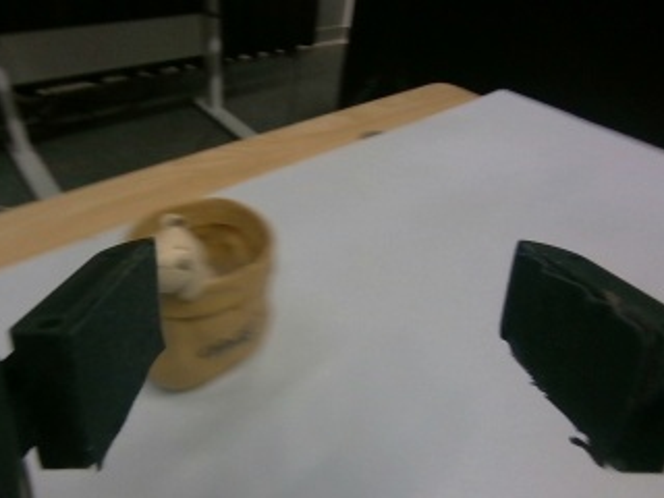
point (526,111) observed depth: 0.63 metres
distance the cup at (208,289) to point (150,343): 0.12 metres
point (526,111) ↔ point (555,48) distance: 0.70 metres
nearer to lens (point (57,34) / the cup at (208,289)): The cup at (208,289)
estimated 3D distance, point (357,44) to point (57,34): 0.99 metres
